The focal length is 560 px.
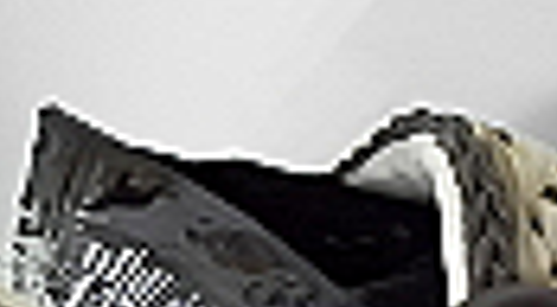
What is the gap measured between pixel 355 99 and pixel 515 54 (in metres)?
0.17

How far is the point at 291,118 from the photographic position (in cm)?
64.1

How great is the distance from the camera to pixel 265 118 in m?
0.66

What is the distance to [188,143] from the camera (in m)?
0.76

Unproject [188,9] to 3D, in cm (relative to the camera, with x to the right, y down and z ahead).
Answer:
(-9.4, -15.2, 59.6)

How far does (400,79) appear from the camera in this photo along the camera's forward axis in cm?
54.8

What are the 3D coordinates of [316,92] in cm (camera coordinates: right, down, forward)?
(4.1, -6.5, 60.0)

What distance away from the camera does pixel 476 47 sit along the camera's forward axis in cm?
49.4

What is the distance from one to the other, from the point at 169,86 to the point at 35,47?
20.1 cm

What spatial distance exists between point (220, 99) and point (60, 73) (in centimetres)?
24.9

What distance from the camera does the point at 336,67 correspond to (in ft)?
1.86

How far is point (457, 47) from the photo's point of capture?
50.2 cm

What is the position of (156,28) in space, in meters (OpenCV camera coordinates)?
(-0.136, -0.139, 0.633)

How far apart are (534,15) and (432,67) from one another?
0.328 ft

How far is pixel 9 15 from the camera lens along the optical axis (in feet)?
2.37

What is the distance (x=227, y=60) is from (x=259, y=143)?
0.12m

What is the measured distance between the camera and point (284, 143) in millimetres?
677
